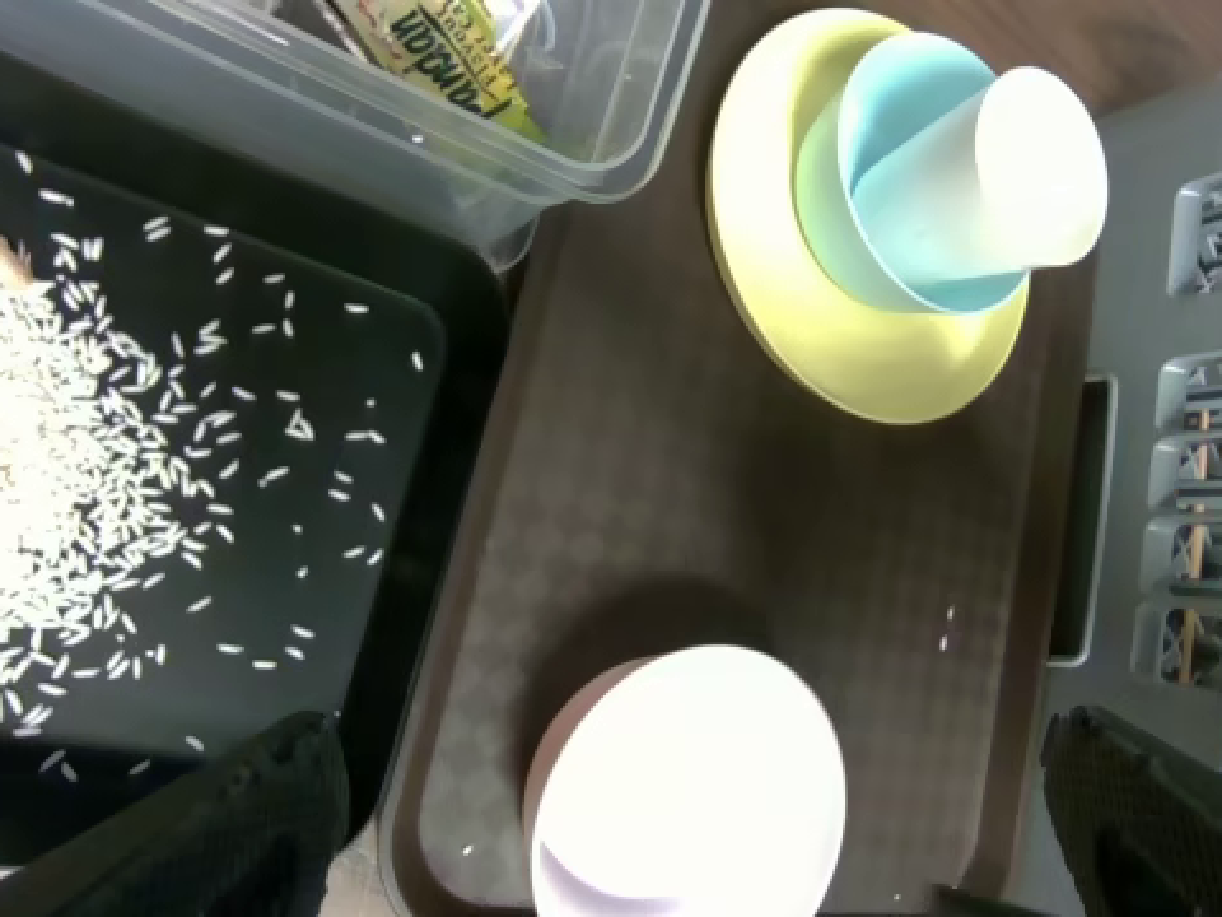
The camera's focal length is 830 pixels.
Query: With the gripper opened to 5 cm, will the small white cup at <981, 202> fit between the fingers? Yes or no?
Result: No
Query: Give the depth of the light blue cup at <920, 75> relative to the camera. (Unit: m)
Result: Roughly 0.355 m.
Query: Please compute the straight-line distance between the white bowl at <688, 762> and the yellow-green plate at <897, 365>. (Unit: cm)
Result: 19.9 cm
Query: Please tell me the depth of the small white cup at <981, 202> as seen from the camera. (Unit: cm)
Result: The small white cup at <981, 202> sits about 29.9 cm away.
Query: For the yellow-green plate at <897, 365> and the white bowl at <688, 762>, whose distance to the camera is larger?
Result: Looks like the yellow-green plate.
